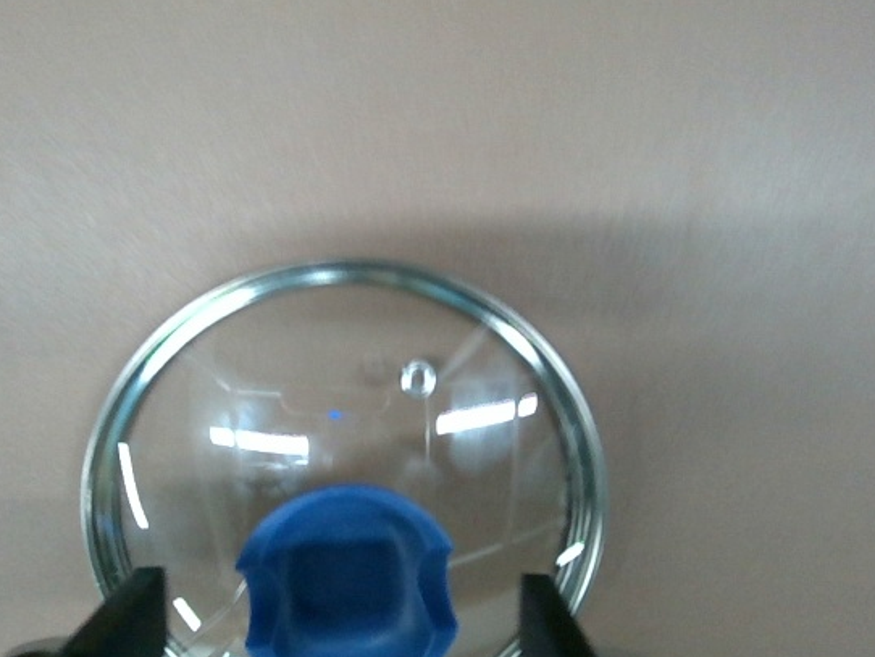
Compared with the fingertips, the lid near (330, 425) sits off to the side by 7 mm left.
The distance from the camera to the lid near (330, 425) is 208 mm.
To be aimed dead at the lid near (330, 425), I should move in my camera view up.
